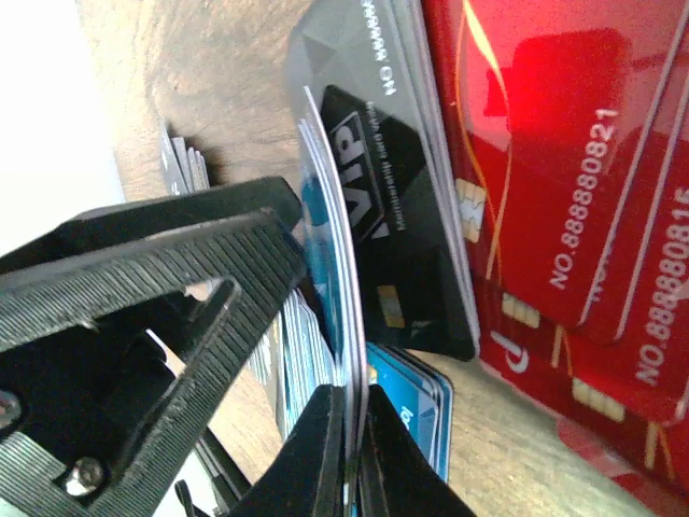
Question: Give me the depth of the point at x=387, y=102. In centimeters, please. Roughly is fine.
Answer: 9 cm

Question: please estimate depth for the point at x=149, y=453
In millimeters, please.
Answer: 87 mm

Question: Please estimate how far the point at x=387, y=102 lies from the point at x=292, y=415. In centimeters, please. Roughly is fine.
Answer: 13 cm

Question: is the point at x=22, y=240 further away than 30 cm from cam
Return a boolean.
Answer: true

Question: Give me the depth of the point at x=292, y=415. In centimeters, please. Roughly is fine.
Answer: 17 cm

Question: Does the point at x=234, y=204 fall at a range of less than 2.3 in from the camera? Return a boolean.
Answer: false

